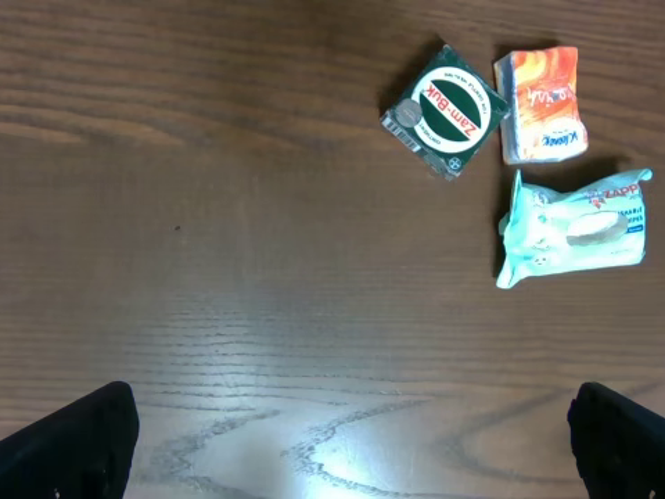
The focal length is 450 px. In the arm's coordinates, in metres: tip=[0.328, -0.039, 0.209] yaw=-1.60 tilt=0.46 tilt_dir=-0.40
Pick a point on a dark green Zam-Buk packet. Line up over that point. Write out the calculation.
Dark green Zam-Buk packet: pixel (449, 111)
Where the gripper would land: (291, 290)
Offset right in the image ≈ 0.102 m
Offset up in the image ≈ 0.120 m
Image right, in the arm's axes = (cos(yaw), sin(yaw)) = (cos(-1.60), sin(-1.60)) = (-0.029, -1.000)
Image up, in the arm's axes = (-sin(yaw), cos(yaw)) = (1.000, -0.029)
Move = offset right × image right + offset up × image up = 0.102 × (-0.029, -1.000) + 0.120 × (1.000, -0.029) = (0.117, -0.105) m
Goal = tip + move = (0.328, -0.039) + (0.117, -0.105) = (0.445, -0.144) m
Distance to move = √(0.117² + (-0.105)²) = 0.157 m
Lined up before moving (within 0.02 m)? 0.157 ≥ 0.02, so no
